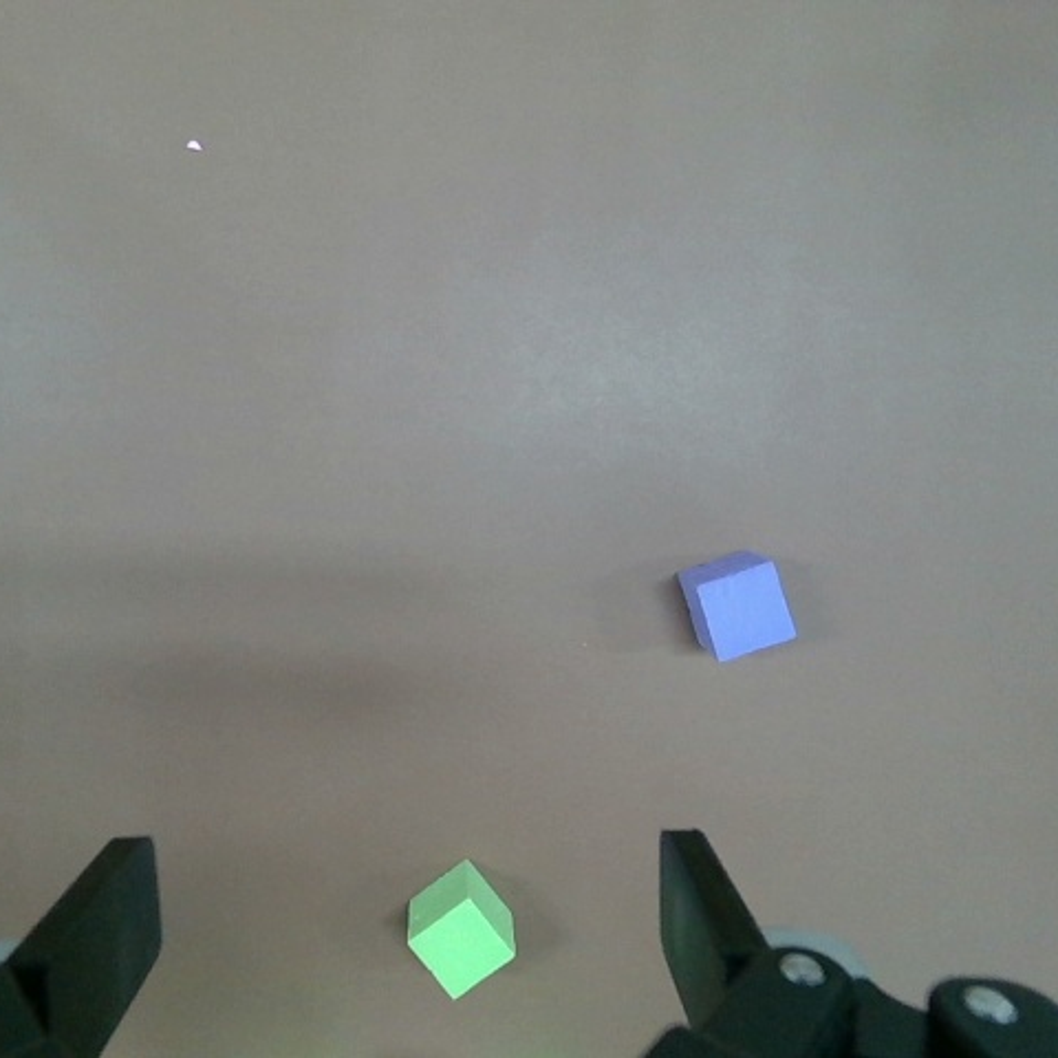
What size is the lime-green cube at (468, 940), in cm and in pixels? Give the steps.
Actual size ≈ 8.1 cm
Opposite edges: (428, 886), (493, 973)
Size in the image = √((493 − 428)² + (973 − 886)²) = 109 px
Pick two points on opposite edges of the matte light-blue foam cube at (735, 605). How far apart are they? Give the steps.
Actual size ≈ 6.5 cm
Opposite edges: (693, 619), (781, 590)
Size in the image = √((781 − 693)² + (619 − 590)²) = 93 px
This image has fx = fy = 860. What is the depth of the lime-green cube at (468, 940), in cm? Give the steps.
Depth = focal length × actual size / size in the image = 860 × 8.1 / 109 = 63.9 cm
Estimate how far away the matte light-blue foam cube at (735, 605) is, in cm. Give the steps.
Depth = focal length × actual size / size in the image = 860 × 6.5 / 93 = 60.1 cm
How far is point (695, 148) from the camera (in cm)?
62.9
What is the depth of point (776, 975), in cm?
10.3
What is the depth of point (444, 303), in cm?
64.4
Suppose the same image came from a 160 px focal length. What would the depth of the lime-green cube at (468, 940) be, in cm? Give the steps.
Depth = focal length × actual size / size in the image = 160 × 8.1 / 109 = 11.9 cm
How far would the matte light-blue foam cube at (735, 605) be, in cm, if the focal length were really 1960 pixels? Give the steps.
Depth = focal length × actual size / size in the image = 1960 × 6.5 / 93 = 137.0 cm
